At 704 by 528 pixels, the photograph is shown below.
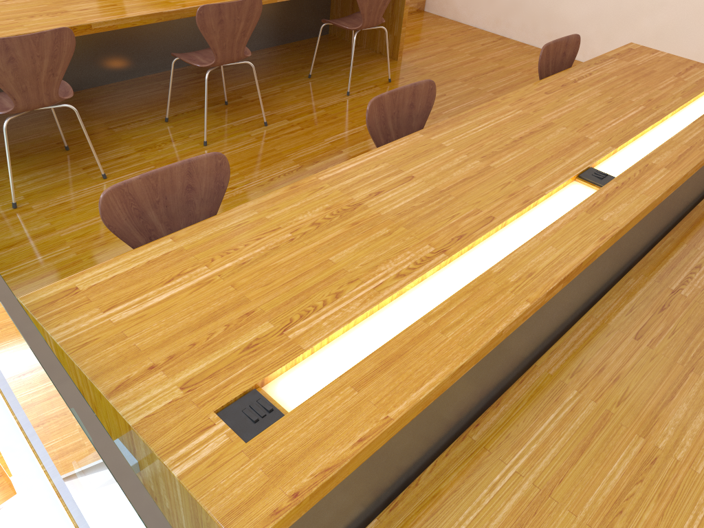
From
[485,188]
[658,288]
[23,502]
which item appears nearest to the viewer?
[485,188]

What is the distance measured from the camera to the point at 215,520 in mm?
935

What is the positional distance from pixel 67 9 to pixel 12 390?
2.10m

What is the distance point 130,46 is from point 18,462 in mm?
2647

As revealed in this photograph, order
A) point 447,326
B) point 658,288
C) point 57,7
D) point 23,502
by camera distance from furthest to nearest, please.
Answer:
point 23,502 → point 57,7 → point 658,288 → point 447,326

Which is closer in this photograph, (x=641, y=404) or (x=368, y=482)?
(x=368, y=482)

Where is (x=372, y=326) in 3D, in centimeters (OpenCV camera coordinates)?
(5, 14, 134)

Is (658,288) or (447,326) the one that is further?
(658,288)

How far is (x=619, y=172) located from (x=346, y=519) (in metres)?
1.48

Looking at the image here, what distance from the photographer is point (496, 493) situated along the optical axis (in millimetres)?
1366

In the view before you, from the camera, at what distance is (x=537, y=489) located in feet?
4.54

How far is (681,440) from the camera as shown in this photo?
1.53 metres

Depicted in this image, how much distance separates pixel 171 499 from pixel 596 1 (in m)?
4.80

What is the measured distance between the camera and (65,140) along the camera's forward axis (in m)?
3.11

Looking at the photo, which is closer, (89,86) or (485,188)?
(485,188)

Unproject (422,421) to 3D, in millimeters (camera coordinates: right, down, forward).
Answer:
(146, 326, 1266)

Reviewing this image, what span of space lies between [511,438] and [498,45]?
14.0 feet

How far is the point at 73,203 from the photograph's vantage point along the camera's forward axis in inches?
105

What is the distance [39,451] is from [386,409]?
0.97 m

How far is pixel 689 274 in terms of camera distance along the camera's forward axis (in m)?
2.11

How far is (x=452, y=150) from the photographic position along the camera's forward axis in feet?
6.64

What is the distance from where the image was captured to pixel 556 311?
167 centimetres

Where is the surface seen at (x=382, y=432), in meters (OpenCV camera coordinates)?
(0.05, 0.30, 1.09)
